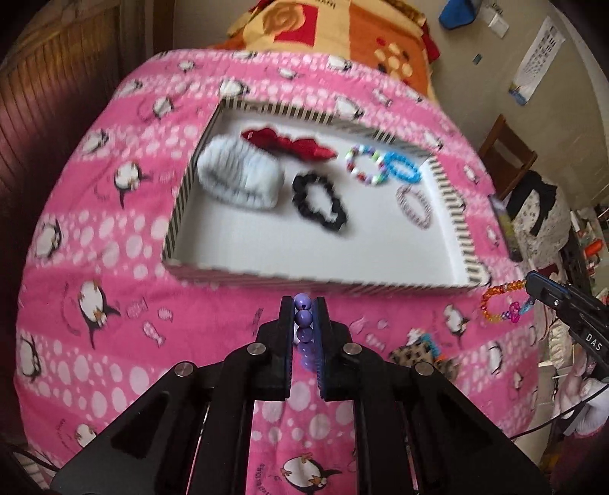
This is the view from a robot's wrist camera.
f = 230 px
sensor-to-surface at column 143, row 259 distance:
0.172 m
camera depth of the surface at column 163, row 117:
0.244 m
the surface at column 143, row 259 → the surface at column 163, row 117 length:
0.210 m
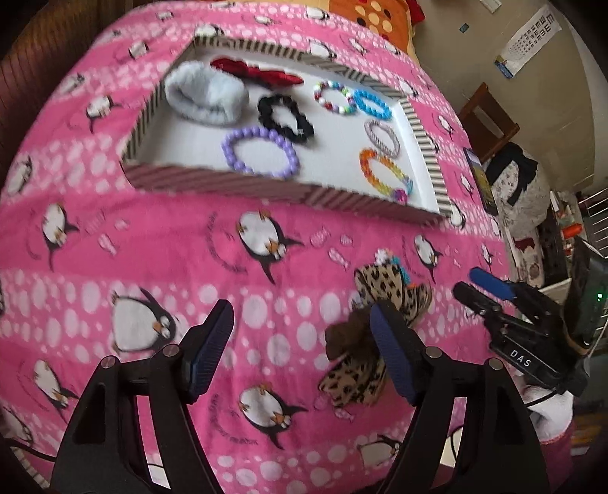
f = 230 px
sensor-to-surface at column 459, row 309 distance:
0.252 m
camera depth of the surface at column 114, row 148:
0.150 m
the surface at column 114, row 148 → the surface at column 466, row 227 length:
0.468 m
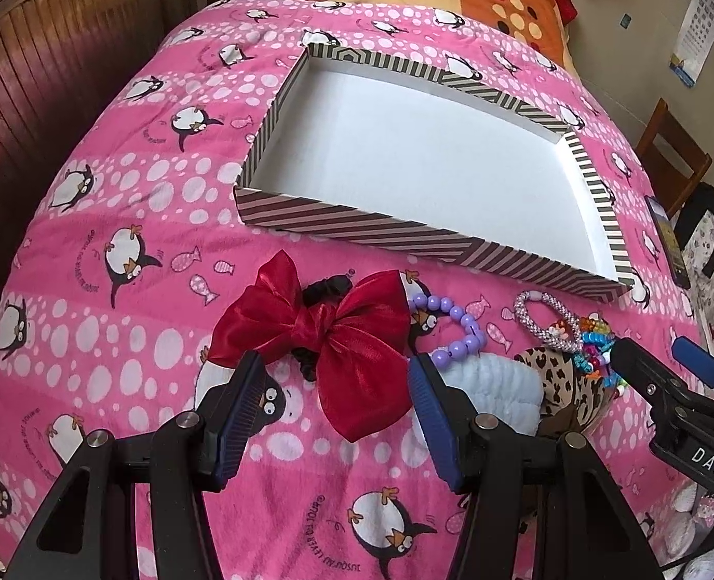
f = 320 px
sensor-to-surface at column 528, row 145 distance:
0.308 m
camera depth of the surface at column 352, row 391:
0.141 m
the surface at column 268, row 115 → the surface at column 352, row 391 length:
0.192 m
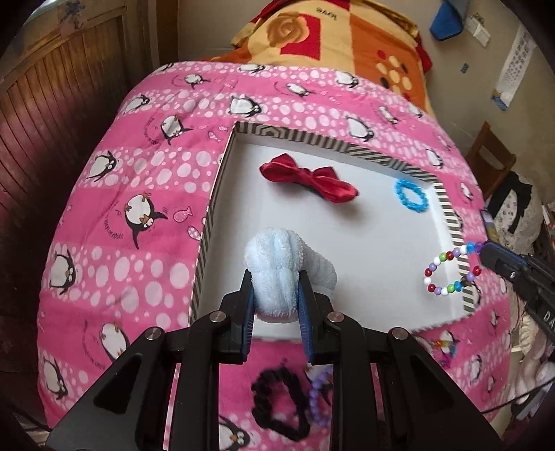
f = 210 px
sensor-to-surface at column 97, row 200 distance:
0.183 m
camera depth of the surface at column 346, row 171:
0.273 m
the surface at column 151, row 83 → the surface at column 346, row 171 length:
0.383 m
